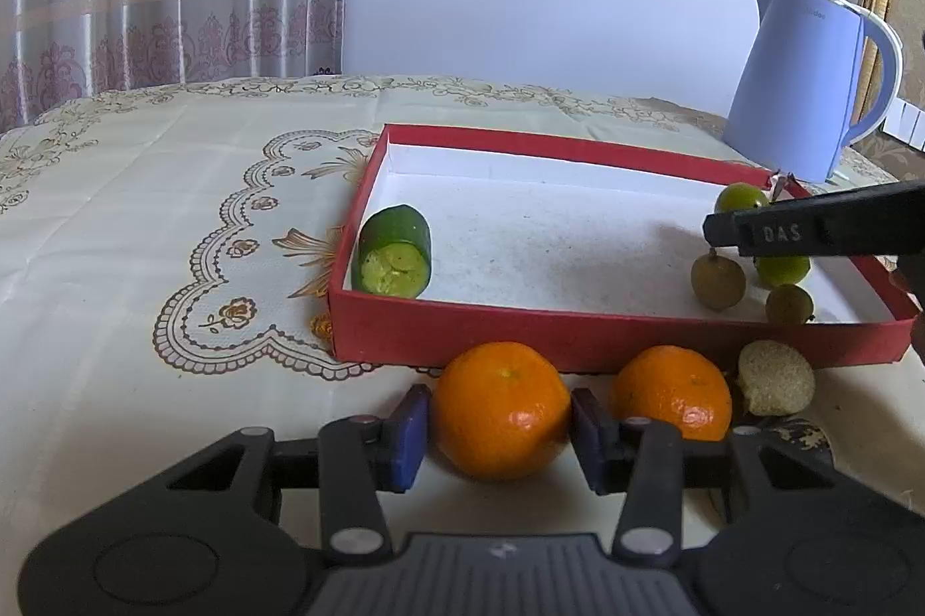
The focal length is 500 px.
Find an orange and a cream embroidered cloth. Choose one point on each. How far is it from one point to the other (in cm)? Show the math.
Orange: pixel (500, 402), depth ~ 13.3 cm
Cream embroidered cloth: pixel (160, 231), depth ~ 23.6 cm
Difference in the image plane ~ 20.8 cm
Depth difference = 23.6 - 13.3 = 10.3 cm
Total distance = sqrt(difference in the image plane**2 + depth difference**2) = sqrt(20.8**2 + 10.3**2) = 23.2 cm
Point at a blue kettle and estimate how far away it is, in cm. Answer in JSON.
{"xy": [791, 108], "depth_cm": 47.8}
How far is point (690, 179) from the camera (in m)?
0.356
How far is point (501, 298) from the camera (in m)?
0.228
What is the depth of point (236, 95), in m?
0.460
